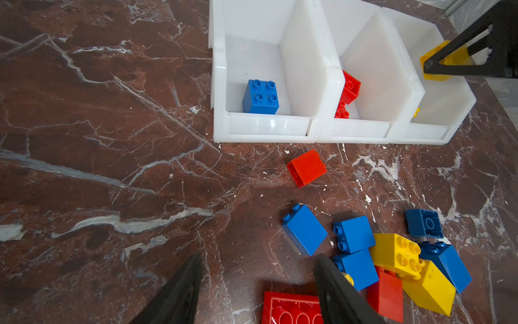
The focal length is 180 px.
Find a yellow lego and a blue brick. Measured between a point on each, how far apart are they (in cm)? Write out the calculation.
Yellow lego: at (430, 290), depth ~ 19.4 cm
Blue brick: at (306, 232), depth ~ 19.3 cm
Offset across the image ~ 14.6 cm
Depth offset = 19.4 - 19.3 = 0.1 cm
Straight-line distance = sqrt(offset across the image**2 + depth offset**2) = sqrt(14.6**2 + 0.1**2) = 14.6 cm
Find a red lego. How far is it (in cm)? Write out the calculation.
Location: (306, 168)
Edge pixels: (300, 156), (313, 180)
Size in pixels = sqrt((313 - 300)**2 + (180 - 156)**2) = 27 px
True size ~ 3.1 cm
Distance = focal length * true size / size in pixels = 180 * 3.1 / 27 = 20.7 cm
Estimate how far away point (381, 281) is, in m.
0.200
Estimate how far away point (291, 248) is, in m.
0.199
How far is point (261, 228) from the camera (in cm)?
19.7
